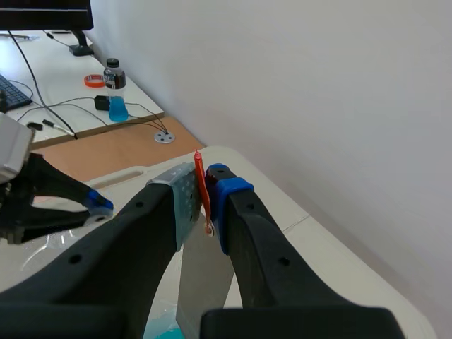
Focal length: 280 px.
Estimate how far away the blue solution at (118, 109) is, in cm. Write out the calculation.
Actual span ~ 9.0 cm
Edges: (118, 97), (118, 121)
Apparent span = 121 - 97 = 24 px
Distance from the camera = focal length * actual span / apparent span = 280 * 9.0 / 24 = 105.0 cm
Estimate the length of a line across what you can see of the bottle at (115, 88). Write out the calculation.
Actual span ~ 22.6 cm
Edges: (113, 59), (118, 121)
Apparent span = sqrt((118 - 113)**2 + (121 - 59)**2) = 62 px
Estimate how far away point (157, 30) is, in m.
1.008
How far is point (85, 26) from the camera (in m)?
1.207
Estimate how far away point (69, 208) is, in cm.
45.9
